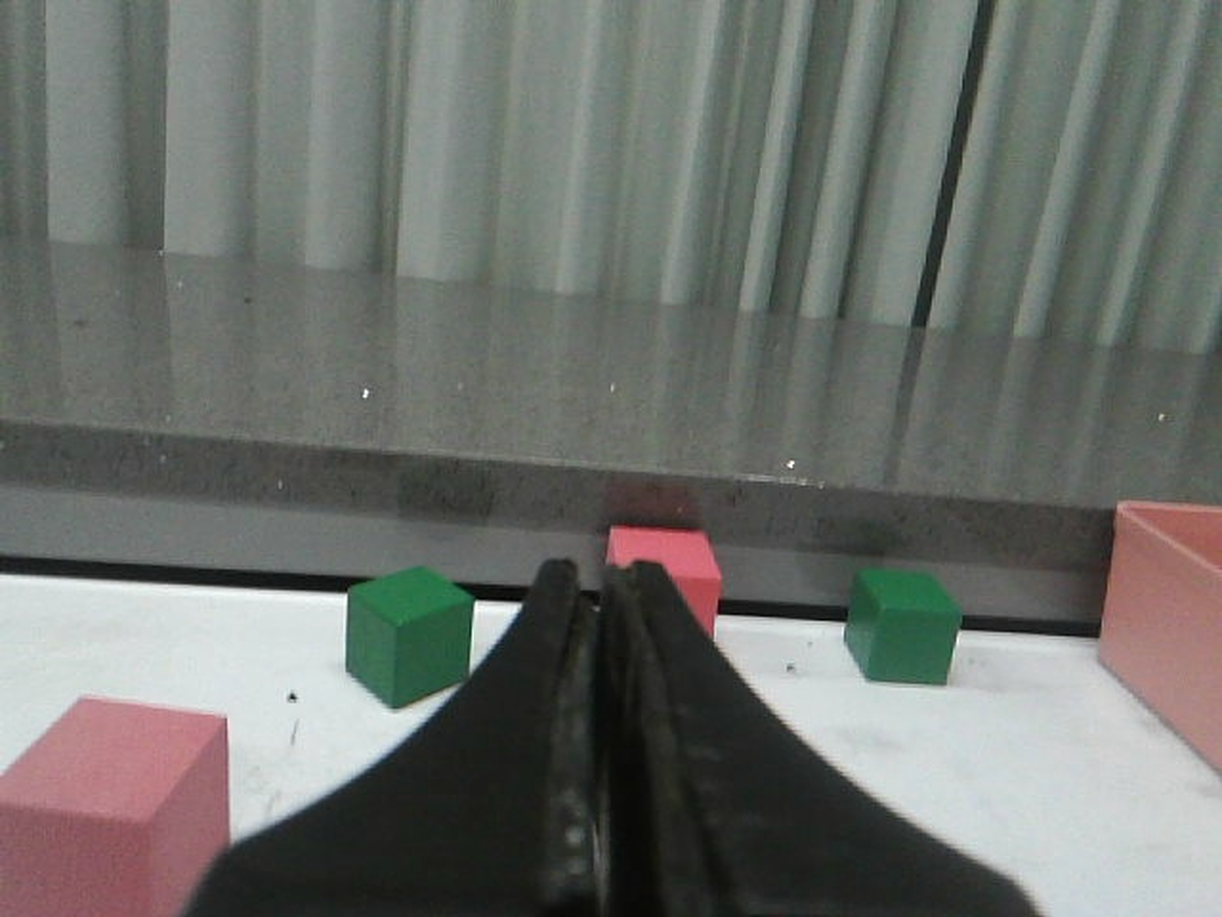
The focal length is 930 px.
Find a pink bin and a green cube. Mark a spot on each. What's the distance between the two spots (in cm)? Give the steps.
Pink bin: at (1159, 640), depth ≈ 54.4 cm
Green cube: at (409, 619), depth ≈ 47.0 cm
Gap across the image ≈ 41.8 cm
Depth gap = 54.4 - 47.0 = 7.4 cm
Distance = √(gap across the image² + depth gap²) = √(41.8² + 7.4²) = 42.4 cm
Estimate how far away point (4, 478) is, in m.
0.558
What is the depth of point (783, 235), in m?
1.220
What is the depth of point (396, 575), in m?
0.509
